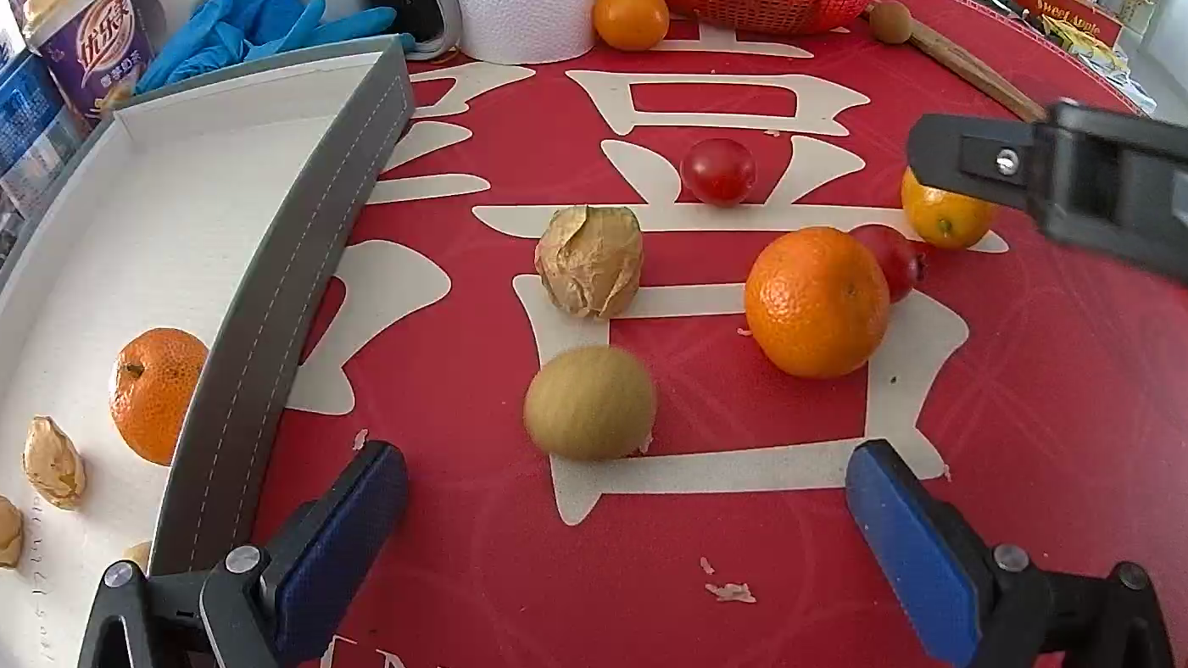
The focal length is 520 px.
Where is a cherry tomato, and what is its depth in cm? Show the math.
Location: (717, 169)
Endpoints: (680, 172), (755, 172)
Size in the image = 755 - 680 = 75 px
True size ≈ 2.3 cm
Distance from the camera = focal length × true size / size in the image = 520 × 2.3 / 75 = 15.9 cm
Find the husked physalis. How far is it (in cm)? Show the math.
Location: (590, 262)
Endpoints: (588, 205), (588, 317)
Size in the image = 317 - 205 = 112 px
True size ≈ 2.7 cm
Distance from the camera = focal length × true size / size in the image = 520 × 2.7 / 112 = 12.5 cm
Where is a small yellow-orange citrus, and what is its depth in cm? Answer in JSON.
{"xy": [945, 215], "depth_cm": 13.2}
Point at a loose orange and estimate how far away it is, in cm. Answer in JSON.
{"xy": [631, 14], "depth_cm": 19.7}
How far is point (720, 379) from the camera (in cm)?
12.4
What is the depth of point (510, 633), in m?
0.089
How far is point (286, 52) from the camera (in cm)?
16.6
